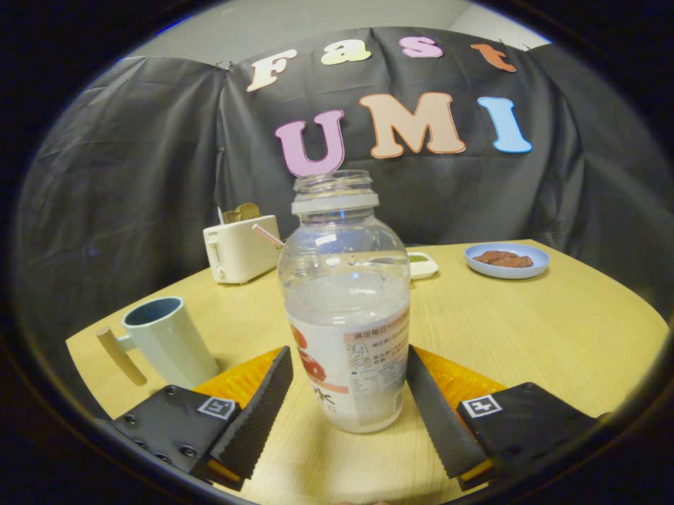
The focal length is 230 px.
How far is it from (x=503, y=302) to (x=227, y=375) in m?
0.340

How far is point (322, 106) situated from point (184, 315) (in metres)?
0.937

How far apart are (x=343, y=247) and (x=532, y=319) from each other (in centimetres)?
28.2

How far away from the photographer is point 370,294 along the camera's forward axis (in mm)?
91

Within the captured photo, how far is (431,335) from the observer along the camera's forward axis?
230 millimetres

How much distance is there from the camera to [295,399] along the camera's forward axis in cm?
16.2

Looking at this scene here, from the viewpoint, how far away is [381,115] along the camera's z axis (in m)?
0.683

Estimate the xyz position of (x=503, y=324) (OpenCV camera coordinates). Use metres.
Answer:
(0.200, 0.099, 0.211)

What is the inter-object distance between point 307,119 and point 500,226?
868mm

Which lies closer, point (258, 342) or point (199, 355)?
point (199, 355)

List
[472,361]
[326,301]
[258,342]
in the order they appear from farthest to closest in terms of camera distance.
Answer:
1. [258,342]
2. [472,361]
3. [326,301]

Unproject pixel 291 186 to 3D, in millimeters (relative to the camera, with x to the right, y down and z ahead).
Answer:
(-186, -304, 885)

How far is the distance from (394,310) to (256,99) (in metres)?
1.237

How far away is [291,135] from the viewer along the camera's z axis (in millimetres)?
825

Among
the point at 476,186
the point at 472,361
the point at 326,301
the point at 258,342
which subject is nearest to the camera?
the point at 326,301

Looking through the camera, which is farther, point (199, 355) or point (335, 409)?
point (199, 355)

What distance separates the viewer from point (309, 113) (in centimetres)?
77.3

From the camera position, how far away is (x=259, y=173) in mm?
919

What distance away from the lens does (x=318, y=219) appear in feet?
0.325

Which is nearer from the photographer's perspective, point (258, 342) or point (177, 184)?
point (258, 342)

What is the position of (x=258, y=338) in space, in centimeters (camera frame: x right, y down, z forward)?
(-10.5, 12.6, 26.8)

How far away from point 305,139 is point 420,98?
1.583 feet

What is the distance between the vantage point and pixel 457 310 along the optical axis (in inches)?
10.73
